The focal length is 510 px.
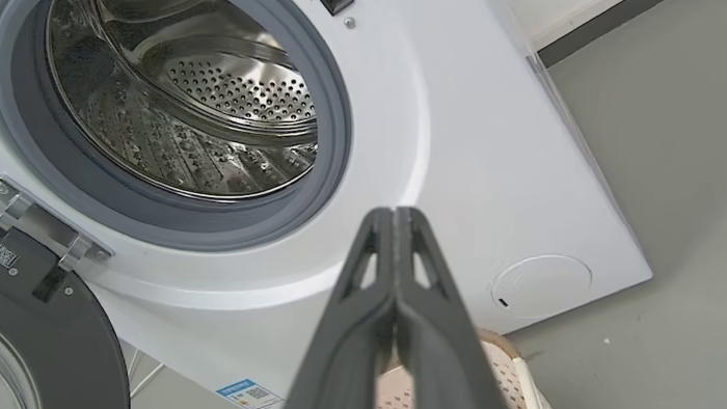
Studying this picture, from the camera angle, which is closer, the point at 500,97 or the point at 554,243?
the point at 500,97

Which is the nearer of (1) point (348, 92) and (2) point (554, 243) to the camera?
(1) point (348, 92)

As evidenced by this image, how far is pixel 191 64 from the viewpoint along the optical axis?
0.856 metres

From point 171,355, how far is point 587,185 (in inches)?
22.55

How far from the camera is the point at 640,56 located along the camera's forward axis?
880 mm

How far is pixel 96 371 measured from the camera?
0.572 meters

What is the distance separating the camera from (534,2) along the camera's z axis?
0.948 meters

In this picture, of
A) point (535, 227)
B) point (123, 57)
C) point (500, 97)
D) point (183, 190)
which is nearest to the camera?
point (500, 97)

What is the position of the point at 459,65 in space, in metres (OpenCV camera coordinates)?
(0.079, -0.115, 0.418)

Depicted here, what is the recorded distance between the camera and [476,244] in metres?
0.551

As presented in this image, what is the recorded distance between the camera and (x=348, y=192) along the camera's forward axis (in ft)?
1.759

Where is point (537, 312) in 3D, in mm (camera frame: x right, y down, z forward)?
(214, 134, 626)

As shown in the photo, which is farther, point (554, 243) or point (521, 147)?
point (554, 243)

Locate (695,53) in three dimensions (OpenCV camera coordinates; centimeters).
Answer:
(54.0, -24.7, 80.1)

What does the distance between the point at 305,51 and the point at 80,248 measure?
0.364 m

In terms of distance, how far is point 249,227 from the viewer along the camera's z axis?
58.3 centimetres

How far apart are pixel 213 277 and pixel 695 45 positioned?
831 mm

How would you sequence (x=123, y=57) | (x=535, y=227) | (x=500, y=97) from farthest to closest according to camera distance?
(x=123, y=57) → (x=535, y=227) → (x=500, y=97)

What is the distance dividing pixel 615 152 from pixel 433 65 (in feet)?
1.618

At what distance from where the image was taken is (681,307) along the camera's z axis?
0.569 meters

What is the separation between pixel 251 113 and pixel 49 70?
37.2 centimetres

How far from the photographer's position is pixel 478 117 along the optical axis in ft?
1.475

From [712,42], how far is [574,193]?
526 millimetres
